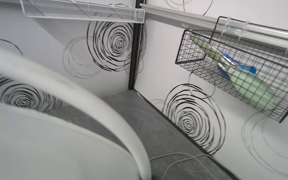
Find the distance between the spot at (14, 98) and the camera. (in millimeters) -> 598 mm, roughly.
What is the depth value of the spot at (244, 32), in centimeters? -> 41.2 cm.
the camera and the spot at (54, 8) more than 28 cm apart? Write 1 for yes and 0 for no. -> 1
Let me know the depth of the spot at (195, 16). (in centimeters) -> Somewhere near 52.0 cm.
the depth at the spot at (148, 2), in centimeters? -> Depth: 73.8 cm.
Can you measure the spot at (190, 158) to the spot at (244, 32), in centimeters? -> It comes to 41.3 cm.
